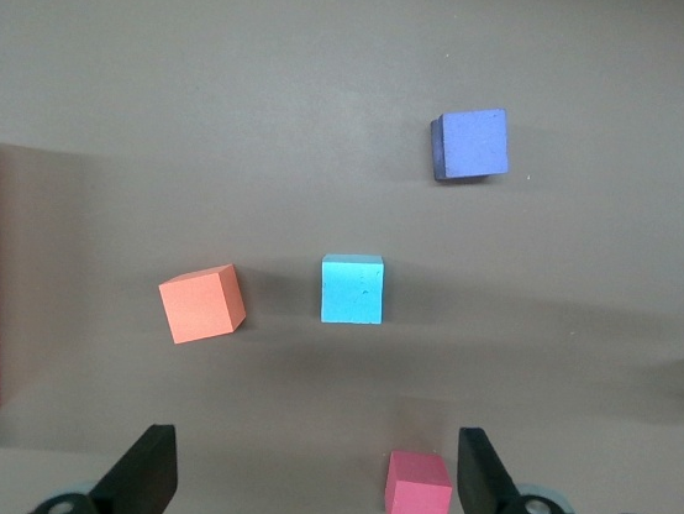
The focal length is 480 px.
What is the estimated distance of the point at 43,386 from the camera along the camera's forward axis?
53.7 cm

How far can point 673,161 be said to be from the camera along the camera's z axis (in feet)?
1.633

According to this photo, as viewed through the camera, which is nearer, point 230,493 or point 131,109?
point 131,109

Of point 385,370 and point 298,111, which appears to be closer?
point 298,111

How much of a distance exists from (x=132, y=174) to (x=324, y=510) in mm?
435

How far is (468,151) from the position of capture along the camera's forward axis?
43.9 cm

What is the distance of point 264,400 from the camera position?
1.765 feet

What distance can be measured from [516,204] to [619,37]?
196mm

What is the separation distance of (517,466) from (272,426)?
0.288 m

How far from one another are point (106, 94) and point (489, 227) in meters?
0.422

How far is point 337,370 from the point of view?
53.2 centimetres

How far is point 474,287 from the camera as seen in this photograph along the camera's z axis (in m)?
0.518

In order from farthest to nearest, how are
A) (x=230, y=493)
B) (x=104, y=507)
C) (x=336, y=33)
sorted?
(x=230, y=493), (x=336, y=33), (x=104, y=507)

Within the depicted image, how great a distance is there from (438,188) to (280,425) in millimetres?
316

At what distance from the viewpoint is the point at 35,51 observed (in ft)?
1.593

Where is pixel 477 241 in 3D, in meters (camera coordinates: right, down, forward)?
(0.145, -0.017, 0.511)

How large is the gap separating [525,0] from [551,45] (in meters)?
0.051

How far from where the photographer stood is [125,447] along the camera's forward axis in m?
0.547

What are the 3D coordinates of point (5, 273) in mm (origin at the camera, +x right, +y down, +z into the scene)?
(-364, 18, 518)

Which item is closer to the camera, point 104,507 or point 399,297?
point 104,507

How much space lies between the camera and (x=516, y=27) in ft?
1.573

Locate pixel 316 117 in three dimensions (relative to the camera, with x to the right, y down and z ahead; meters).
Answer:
(-0.026, -0.143, 0.493)

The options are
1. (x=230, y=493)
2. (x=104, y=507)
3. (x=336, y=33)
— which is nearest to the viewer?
(x=104, y=507)
